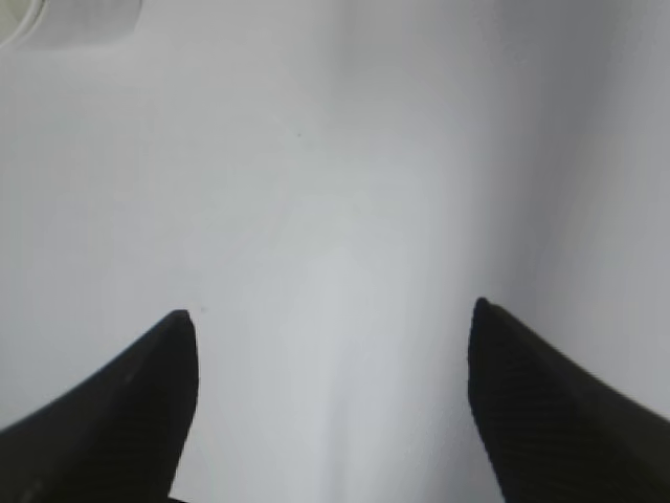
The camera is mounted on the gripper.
| Distance (the surface at (47,78), the surface at (263,409)) | 23 centimetres |
| distance camera to the surface at (466,263) | 29 centimetres |
| the surface at (293,108) depth estimate | 28 centimetres |
| estimated depth of the surface at (288,115) | 28 centimetres |
| the surface at (263,409) camera range | 33 centimetres |
